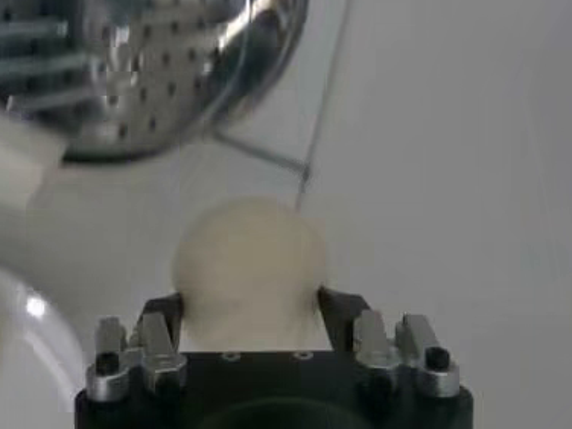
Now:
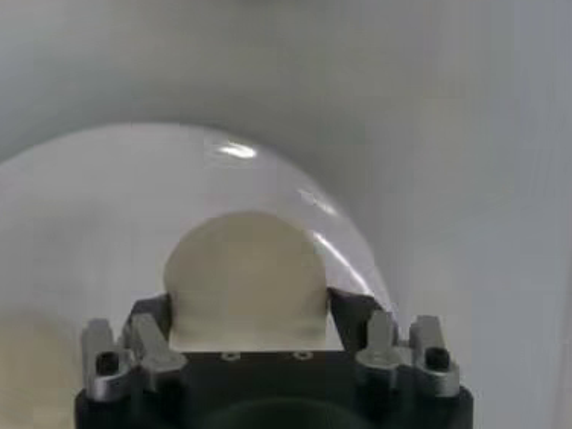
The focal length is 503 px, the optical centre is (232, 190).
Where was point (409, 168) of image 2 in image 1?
[135, 307]
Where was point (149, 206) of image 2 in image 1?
out of view
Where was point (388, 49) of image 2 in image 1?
[137, 223]
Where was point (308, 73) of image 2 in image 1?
[73, 230]
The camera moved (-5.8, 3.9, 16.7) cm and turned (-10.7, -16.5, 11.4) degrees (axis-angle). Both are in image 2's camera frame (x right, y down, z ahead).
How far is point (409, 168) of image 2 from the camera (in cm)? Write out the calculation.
Same point in image 1: (135, 307)
Lens distortion: small
Corrected for the turn = (135, 307) rotated by (10.7, 16.5, -11.4) degrees = (296, 212)
Disparity in x = 296 − 409 = -113 px
Pixels from centre = 296 − 232 = 64 px
Depth = (focal length × move right − pixels from centre × move ahead) / disparity = (503 × (-5.8) − 64 × 16.7) / (-113) = (-2917.4 − 1068.8) / (-113) = -3986.2 / (-113) = 35.3 cm
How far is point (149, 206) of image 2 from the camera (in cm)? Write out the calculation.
Same point in image 1: out of view, so can't triangulate
Depth by eye ≈ 29.8 cm
